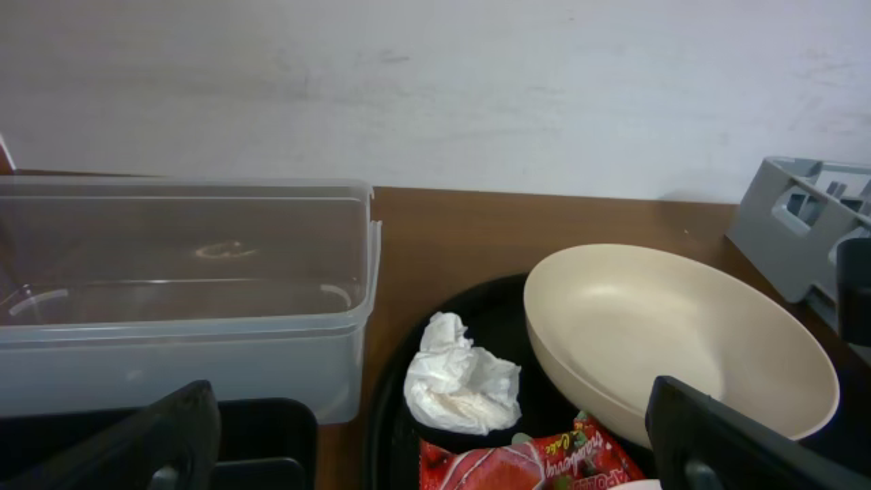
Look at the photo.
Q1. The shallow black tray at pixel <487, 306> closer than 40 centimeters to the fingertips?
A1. yes

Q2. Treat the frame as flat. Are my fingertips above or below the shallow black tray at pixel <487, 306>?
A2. below

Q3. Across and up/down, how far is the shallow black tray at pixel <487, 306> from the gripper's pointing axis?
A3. 4.2 centimeters to the right, then 15.0 centimeters down

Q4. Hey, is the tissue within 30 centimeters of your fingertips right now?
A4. yes

